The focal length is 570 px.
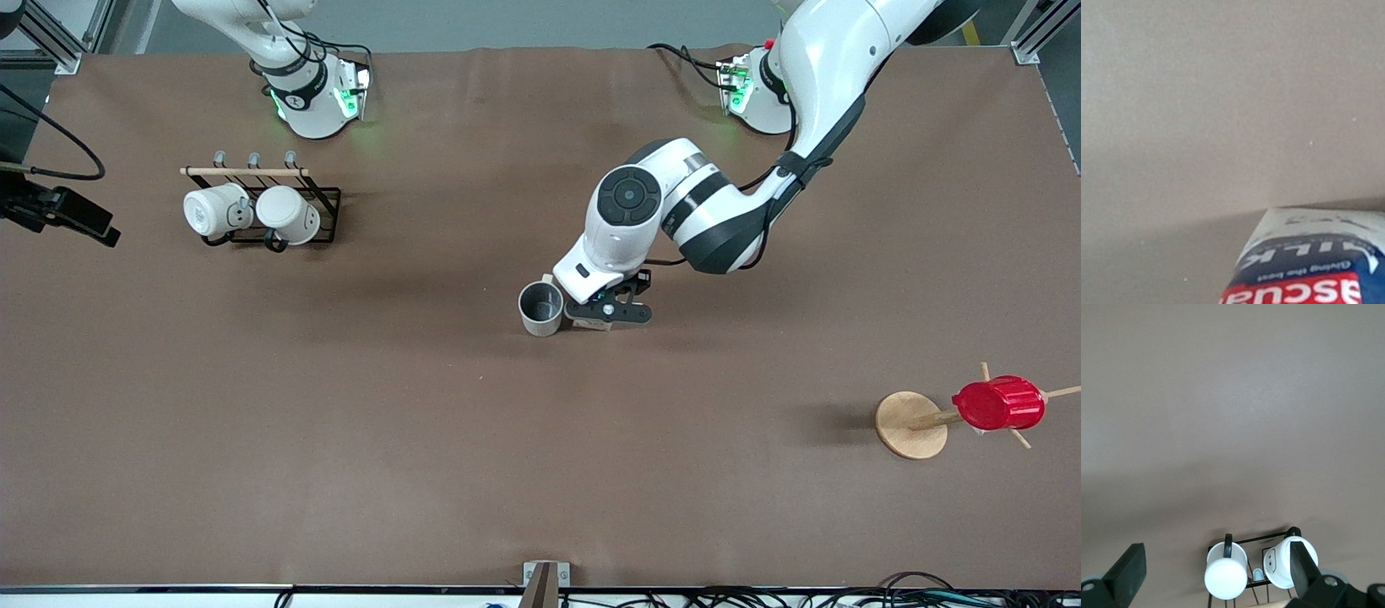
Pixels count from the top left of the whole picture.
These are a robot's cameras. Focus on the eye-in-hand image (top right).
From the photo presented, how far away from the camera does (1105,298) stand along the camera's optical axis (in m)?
0.336

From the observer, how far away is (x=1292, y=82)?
30.0 centimetres

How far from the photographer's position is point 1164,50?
12.17 inches

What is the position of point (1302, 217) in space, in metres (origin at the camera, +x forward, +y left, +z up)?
(0.259, -0.033, -0.030)

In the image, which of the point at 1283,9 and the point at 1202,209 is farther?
the point at 1202,209

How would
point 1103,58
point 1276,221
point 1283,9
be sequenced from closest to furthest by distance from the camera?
point 1276,221, point 1283,9, point 1103,58

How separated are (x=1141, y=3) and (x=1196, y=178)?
9.4cm

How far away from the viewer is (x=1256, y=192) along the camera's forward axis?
0.311m

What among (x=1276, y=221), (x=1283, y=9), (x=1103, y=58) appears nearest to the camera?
(x=1276, y=221)

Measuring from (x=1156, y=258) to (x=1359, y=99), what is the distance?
0.144 m

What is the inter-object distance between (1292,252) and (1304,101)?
0.127 meters

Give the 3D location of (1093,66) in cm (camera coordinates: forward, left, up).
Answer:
(31.7, 7.1, 4.4)

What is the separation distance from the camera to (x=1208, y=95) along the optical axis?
0.308 m

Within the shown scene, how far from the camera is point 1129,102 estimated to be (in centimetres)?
31.6

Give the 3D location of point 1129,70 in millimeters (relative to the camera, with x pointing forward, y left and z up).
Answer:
(314, 52, 42)

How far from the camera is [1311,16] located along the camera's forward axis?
29.3cm

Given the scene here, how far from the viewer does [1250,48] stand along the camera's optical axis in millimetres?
301

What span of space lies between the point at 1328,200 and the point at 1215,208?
6.3 cm

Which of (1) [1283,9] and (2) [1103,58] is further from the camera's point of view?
(2) [1103,58]

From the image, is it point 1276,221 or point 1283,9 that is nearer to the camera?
point 1276,221

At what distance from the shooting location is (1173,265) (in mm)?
325

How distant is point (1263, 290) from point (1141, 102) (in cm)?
17.7

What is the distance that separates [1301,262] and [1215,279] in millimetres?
152
